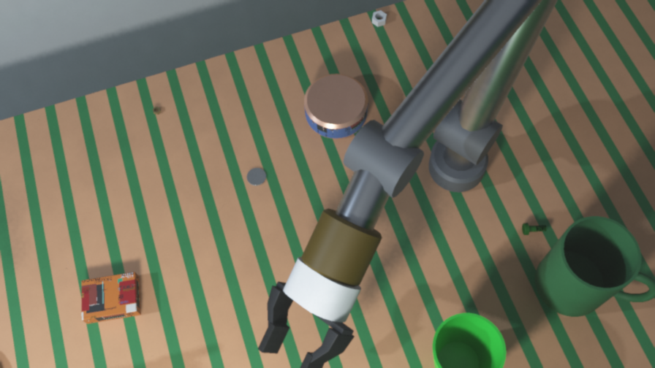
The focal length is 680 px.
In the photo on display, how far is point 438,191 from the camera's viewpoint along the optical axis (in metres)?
0.878

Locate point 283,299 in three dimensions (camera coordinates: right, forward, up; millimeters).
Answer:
(-47, 718, -121)

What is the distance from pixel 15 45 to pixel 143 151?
34.0 cm

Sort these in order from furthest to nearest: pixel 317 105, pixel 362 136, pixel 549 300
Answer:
pixel 317 105 > pixel 549 300 > pixel 362 136

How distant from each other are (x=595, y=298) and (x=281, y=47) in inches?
21.14

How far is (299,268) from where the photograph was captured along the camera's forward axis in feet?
2.237

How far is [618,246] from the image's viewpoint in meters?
0.758

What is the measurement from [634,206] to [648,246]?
54mm

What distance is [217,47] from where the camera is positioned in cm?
124.3

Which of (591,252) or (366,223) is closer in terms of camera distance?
(366,223)

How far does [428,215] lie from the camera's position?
0.864 meters

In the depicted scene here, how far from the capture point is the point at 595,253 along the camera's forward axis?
0.809 m

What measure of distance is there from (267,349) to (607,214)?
46.0 centimetres

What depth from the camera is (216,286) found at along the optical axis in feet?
2.736

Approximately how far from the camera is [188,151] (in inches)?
35.97

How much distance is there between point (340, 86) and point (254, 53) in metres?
0.151

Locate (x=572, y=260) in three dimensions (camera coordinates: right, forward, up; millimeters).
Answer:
(298, 830, -93)

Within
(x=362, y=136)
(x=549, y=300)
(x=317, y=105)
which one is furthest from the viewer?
(x=317, y=105)

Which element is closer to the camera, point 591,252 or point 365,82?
point 591,252

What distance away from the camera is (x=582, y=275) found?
82.2 cm

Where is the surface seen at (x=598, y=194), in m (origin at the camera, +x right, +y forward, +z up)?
(0.346, 0.869, -0.014)

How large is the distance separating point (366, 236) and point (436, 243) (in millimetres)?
214
